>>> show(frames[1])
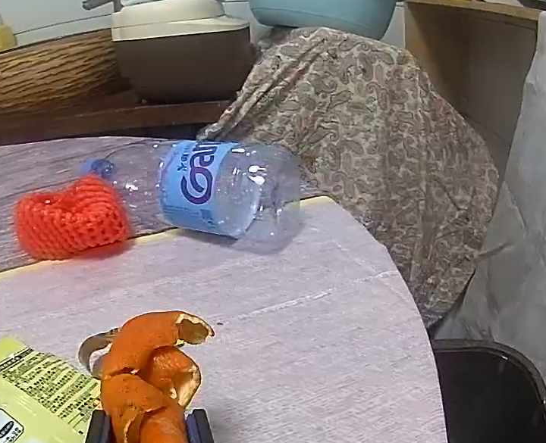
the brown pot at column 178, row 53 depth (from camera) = 73.3 cm
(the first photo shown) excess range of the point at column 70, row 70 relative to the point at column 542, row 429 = 41.1 cm
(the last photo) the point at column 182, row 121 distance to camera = 79.4 cm
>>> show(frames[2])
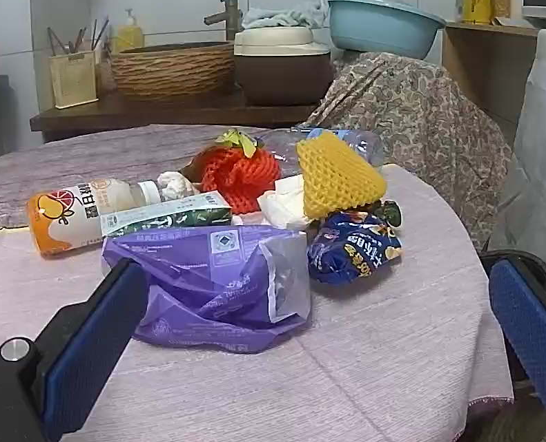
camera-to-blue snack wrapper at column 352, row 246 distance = 31.9 cm
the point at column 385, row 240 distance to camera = 35.3 cm
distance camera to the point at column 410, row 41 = 98.0 cm
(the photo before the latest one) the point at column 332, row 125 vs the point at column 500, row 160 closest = the point at column 332, row 125
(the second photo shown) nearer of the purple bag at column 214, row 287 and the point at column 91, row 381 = the point at column 91, row 381
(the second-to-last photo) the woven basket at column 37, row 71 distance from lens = 77.1 cm
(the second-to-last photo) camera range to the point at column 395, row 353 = 24.7 cm
